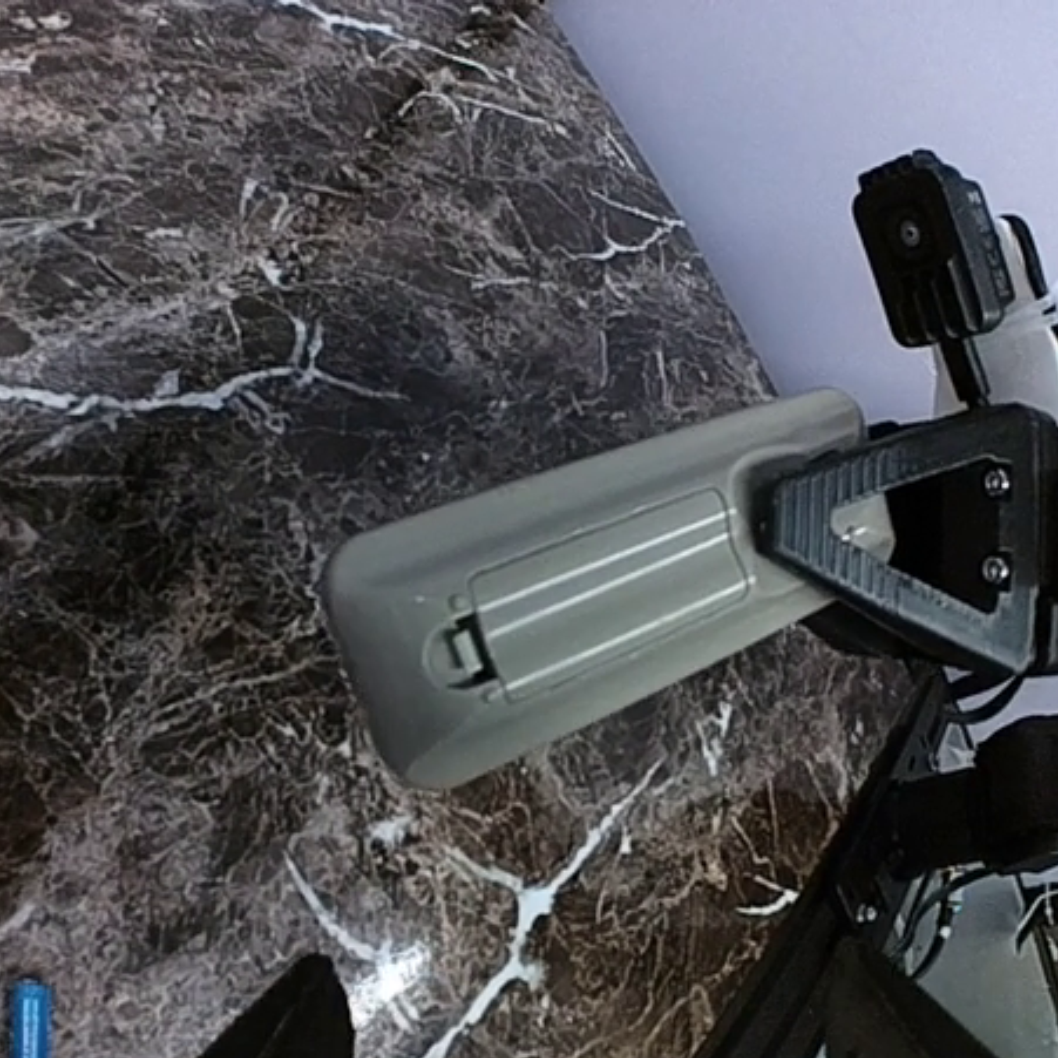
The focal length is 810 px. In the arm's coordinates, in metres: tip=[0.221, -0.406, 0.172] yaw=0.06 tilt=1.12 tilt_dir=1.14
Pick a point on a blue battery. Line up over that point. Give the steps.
Blue battery: pixel (31, 995)
Spot straight below the gripper: (194, 953)
Error right in the picture ≈ -0.047 m
Error up in the picture ≈ -0.019 m
Picture right, in the arm's axes = (cos(yaw), sin(yaw)) = (cos(0.06), sin(0.06)) = (0.998, 0.060)
Picture up, in the arm's axes = (-sin(yaw), cos(yaw)) = (-0.060, 0.998)
Move = error right × picture right + error up × picture up = -0.047 × (0.998, 0.060) + (-0.019) × (-0.060, 0.998) = (-0.046, -0.022) m
New position = tip + move = (0.221, -0.406) + (-0.046, -0.022) = (0.175, -0.428) m
Distance to move = √((-0.046)² + (-0.022)²) = 0.051 m
Lined up before moving (within 0.02 m)? 0.051 ≥ 0.02, so no
